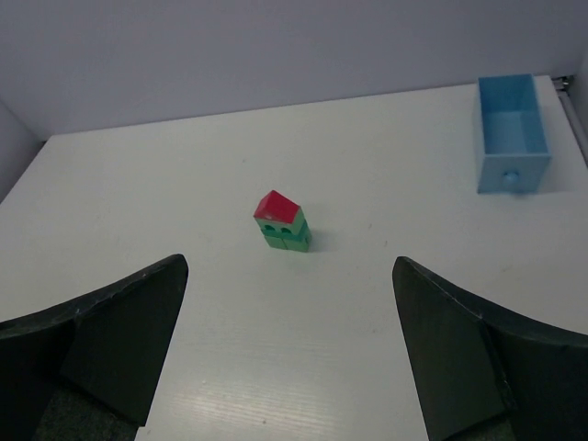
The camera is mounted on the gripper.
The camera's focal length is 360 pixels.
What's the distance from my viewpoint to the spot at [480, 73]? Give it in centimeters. 61.3 centimeters
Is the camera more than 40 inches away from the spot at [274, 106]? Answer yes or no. no
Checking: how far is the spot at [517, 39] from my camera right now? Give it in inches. 21.9 inches
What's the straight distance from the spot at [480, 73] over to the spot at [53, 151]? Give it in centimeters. 91.7 centimeters
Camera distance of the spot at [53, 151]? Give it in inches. 32.8 inches
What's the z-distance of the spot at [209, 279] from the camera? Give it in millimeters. 527 millimeters
